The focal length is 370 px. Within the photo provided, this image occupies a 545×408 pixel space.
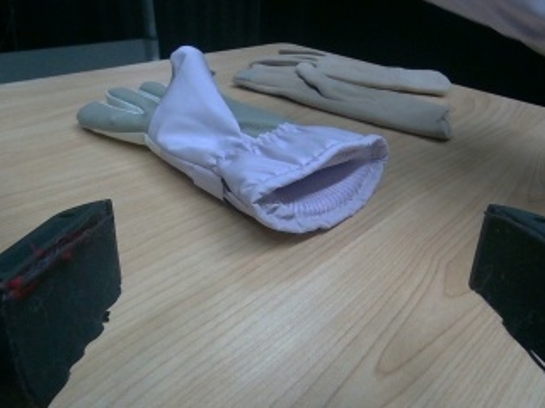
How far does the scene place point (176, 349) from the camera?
14.5cm

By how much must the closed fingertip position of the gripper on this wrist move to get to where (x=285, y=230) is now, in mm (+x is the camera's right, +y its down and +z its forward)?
(1, 6, 82)

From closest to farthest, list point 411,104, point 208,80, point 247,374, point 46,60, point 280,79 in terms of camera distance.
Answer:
1. point 247,374
2. point 208,80
3. point 411,104
4. point 280,79
5. point 46,60

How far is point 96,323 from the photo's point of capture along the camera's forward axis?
7.5 centimetres

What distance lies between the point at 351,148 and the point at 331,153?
20mm

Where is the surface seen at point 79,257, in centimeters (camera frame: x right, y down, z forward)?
(-3.7, 1.0, 6.9)

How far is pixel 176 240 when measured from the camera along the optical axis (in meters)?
0.20

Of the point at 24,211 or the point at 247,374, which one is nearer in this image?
the point at 247,374

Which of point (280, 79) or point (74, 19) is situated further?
point (74, 19)

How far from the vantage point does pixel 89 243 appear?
2.82 inches

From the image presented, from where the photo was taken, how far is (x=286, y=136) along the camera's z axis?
224mm

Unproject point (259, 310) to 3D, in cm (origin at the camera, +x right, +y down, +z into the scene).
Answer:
(-0.6, 4.7, 16.4)

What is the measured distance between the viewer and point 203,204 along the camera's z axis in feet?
0.75

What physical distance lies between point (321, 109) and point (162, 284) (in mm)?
270

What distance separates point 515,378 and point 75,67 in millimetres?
1078

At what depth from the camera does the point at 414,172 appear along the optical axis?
280 mm

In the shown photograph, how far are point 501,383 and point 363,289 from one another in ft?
0.20

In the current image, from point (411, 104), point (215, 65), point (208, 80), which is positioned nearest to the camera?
point (208, 80)

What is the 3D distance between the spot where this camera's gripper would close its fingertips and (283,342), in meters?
0.06

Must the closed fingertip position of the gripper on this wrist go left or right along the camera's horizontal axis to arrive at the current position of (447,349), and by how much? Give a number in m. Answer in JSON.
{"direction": "right", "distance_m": 0.066}

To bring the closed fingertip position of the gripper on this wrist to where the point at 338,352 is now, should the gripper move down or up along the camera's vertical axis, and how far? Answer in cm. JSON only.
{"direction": "down", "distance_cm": 5.2}

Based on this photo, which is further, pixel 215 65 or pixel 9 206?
pixel 215 65

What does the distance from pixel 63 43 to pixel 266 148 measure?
3.083 ft

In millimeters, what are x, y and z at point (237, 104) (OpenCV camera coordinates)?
(-35, -100, 369)

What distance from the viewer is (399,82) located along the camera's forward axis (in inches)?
17.53

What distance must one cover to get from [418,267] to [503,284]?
115 millimetres

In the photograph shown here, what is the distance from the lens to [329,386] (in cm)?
13.6
